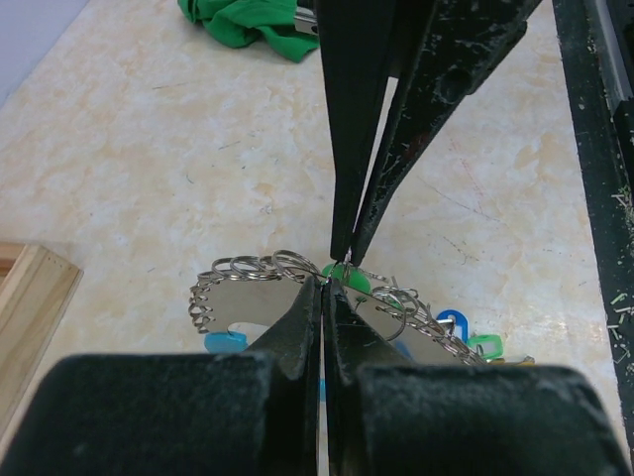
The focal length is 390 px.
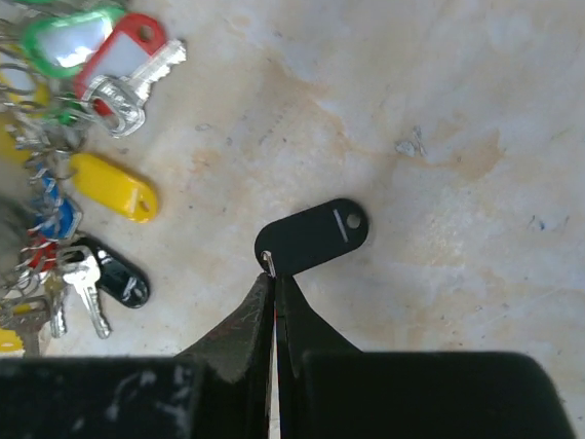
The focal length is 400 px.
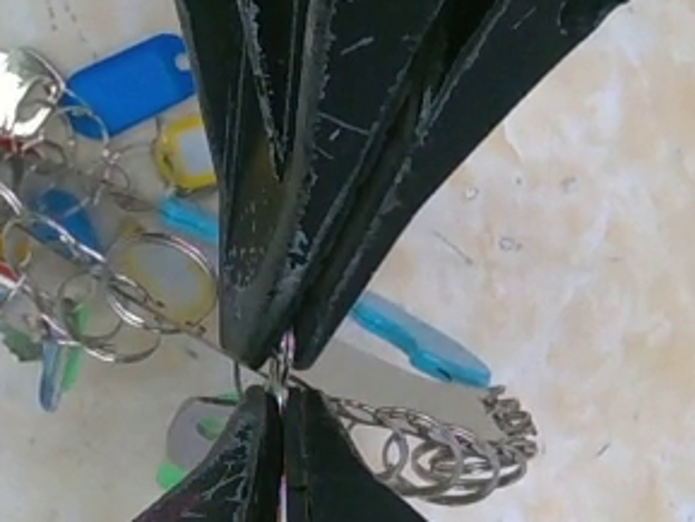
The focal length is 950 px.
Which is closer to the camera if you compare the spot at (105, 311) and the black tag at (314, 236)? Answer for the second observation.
The black tag at (314, 236).

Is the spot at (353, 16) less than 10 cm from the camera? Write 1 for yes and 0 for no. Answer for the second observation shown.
0

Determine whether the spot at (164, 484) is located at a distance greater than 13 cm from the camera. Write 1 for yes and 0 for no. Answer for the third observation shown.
1

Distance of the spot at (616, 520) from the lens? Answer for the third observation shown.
37.7 cm.

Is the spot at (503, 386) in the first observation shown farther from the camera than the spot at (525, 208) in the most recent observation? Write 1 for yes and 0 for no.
0

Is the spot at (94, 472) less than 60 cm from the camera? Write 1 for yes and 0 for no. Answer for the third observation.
1

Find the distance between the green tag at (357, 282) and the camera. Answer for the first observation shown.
16.0 cm.

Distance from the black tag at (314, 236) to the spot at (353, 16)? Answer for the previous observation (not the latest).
8.5 cm.

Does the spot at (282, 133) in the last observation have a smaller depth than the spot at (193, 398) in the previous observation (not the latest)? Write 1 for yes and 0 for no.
0

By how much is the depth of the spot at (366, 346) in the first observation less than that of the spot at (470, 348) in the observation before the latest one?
8.5 cm.

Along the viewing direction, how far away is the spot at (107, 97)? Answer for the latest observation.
28.5 cm.

